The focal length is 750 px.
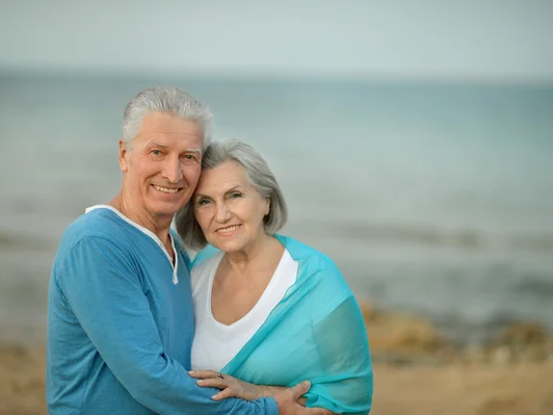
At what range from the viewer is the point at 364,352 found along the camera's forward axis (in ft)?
8.26

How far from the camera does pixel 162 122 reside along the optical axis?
2.24 m

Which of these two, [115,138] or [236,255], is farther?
[115,138]

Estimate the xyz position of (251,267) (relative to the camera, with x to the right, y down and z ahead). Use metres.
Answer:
(-0.09, 0.21, 2.61)

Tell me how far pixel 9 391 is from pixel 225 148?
417 cm

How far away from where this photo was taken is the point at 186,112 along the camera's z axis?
7.45ft

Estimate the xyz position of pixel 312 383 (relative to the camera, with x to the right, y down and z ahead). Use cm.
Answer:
(12, 57, 245)

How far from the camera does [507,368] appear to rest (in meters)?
6.50

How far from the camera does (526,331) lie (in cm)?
811

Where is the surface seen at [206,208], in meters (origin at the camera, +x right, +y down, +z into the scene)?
(-0.23, 0.00, 2.51)

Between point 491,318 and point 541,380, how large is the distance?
9.10 feet

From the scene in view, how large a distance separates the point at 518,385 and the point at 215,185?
4.33m

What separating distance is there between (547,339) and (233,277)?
629 cm

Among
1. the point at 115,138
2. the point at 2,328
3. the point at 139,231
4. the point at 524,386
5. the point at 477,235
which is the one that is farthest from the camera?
the point at 115,138

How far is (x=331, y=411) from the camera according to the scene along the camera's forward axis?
8.00 feet

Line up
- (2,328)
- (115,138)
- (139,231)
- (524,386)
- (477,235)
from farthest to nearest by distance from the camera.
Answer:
1. (115,138)
2. (477,235)
3. (2,328)
4. (524,386)
5. (139,231)

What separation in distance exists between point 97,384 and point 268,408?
52 centimetres

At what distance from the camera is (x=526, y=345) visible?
7705 mm

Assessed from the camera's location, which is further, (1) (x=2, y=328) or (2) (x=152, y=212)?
(1) (x=2, y=328)

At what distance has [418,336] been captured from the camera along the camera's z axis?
7.70 meters

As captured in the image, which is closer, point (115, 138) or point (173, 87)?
point (173, 87)

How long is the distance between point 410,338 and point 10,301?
4448 mm

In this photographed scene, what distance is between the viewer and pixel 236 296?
2.57m
